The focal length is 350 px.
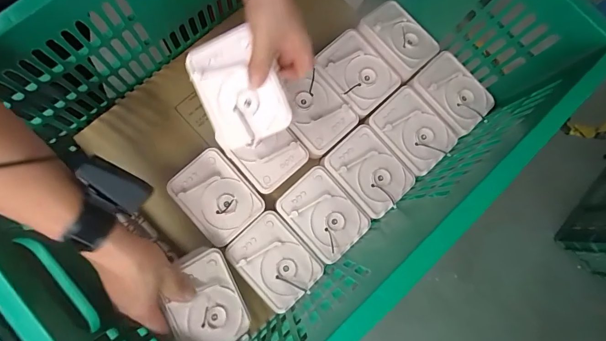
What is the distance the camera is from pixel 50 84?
441 mm

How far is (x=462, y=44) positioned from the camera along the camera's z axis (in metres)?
0.578

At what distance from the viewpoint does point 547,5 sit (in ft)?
1.441

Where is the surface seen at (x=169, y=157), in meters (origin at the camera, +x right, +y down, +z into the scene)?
(-0.210, -0.022, 0.549)

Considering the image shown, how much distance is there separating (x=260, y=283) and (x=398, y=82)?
38.0 centimetres

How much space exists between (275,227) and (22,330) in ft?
0.999

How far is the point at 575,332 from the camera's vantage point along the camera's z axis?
1.137m

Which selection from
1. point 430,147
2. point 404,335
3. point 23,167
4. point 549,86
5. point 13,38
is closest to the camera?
point 23,167

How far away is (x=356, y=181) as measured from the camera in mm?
548

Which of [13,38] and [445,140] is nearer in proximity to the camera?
[13,38]

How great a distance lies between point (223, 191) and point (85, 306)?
217 mm

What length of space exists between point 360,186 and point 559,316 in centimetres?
102.5

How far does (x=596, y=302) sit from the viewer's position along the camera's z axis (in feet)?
3.789

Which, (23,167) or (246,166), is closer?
(23,167)

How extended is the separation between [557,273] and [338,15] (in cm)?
108.4

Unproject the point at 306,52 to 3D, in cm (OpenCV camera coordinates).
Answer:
(0.3, -13.8, 41.3)

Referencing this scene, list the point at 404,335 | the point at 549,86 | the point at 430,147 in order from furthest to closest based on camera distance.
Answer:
1. the point at 404,335
2. the point at 430,147
3. the point at 549,86

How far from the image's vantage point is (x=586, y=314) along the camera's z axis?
1147 millimetres

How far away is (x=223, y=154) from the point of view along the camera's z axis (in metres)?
0.530

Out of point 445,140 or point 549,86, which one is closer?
point 549,86

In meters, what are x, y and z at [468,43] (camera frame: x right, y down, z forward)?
(0.263, -0.202, 0.567)

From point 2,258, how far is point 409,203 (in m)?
0.486

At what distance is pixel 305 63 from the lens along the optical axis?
1.377 ft
